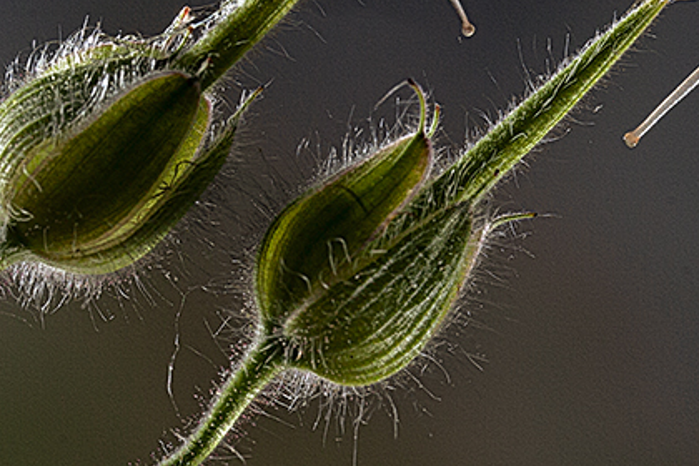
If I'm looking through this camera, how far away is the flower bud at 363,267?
3.3 inches
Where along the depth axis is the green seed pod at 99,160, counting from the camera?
3.2 inches
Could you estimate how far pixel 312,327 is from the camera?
3.3 inches
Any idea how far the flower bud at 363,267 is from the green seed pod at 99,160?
0.4 inches
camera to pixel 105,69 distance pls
3.3 inches
